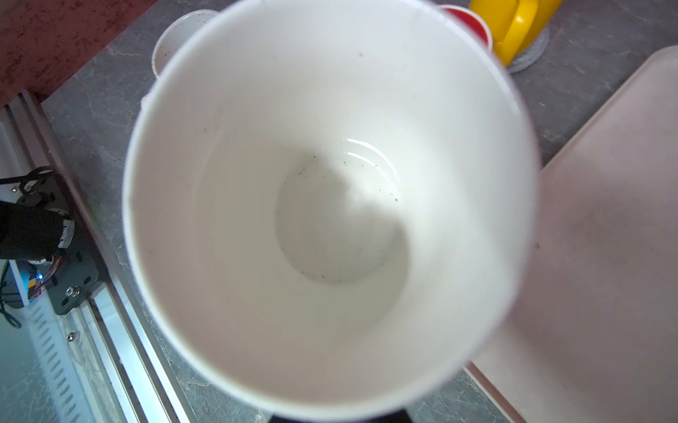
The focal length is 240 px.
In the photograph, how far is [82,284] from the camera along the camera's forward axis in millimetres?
300

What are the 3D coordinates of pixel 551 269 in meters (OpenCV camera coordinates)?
(0.205, 0.057, 0.224)

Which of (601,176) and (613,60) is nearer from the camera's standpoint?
(601,176)

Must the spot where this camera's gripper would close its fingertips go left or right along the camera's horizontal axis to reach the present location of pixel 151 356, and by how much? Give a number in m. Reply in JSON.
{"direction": "left", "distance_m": 0.210}

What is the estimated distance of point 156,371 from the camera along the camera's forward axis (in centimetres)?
26.8

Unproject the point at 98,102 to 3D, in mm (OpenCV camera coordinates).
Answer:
(-391, -159, 392)

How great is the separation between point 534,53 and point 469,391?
34.7cm

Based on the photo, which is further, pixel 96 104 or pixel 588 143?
pixel 96 104

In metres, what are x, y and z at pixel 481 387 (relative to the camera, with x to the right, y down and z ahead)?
(0.125, 0.145, 0.202)

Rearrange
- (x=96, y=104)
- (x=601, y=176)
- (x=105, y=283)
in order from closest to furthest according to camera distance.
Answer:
(x=601, y=176) → (x=105, y=283) → (x=96, y=104)

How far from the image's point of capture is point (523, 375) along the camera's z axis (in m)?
0.21

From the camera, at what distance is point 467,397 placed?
0.700 feet

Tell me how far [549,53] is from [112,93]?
0.63 m

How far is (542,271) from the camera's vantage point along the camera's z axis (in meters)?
0.23

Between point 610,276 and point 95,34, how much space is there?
0.83 meters

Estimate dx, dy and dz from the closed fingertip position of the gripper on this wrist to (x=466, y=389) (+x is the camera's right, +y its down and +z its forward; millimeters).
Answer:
(120, 106, 120)

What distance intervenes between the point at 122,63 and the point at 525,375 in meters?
0.67

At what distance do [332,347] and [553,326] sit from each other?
0.24m

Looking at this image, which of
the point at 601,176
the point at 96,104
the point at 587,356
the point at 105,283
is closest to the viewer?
the point at 587,356

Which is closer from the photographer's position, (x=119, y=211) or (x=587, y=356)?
(x=587, y=356)

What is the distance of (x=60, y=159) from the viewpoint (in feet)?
1.23

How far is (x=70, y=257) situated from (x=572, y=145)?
60.6 centimetres

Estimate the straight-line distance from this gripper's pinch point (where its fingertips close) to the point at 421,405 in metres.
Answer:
0.19

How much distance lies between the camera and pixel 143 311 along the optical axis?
288 millimetres

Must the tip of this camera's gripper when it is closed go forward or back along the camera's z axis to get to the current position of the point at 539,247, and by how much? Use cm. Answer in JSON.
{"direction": "forward", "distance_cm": 13.6}

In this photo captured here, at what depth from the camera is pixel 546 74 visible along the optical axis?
0.27m

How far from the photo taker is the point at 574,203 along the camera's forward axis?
0.767 ft
